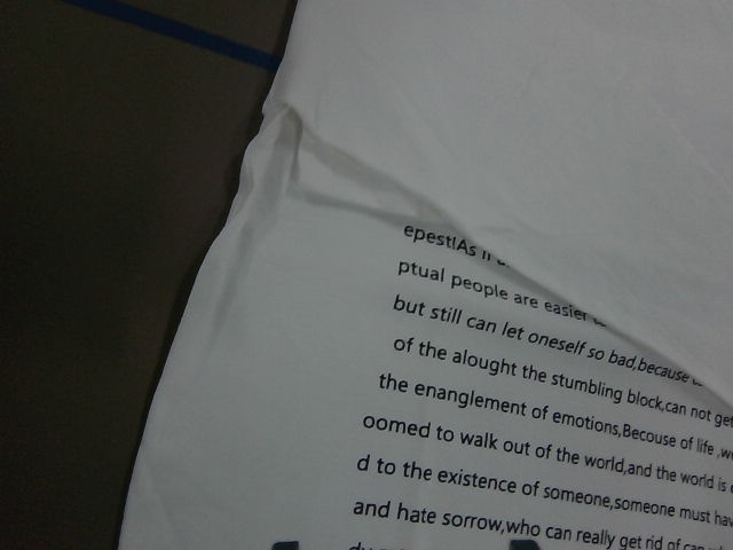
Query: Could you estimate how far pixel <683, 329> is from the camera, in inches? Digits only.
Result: 14.4
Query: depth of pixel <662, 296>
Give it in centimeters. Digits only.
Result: 36.3
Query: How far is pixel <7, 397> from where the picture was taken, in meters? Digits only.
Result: 0.230
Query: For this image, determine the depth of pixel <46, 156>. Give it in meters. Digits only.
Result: 0.245
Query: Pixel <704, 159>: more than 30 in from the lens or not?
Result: No
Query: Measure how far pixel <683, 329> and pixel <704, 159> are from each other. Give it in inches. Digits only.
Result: 5.1
